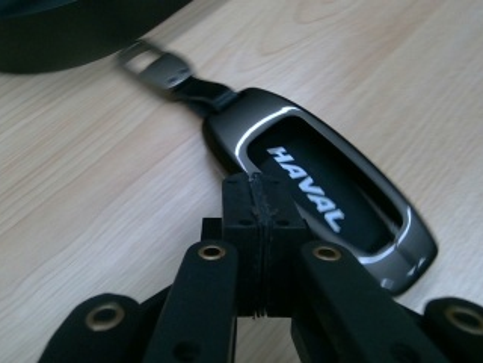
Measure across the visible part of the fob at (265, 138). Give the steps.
True span ≈ 15.8 cm
Edge pixels: (136, 42), (430, 262)
Apparent span = √((430 - 136)² + (262 - 42)²) = 367 px
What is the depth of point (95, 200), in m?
0.127
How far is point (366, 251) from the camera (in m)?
0.091
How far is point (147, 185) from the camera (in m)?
0.129
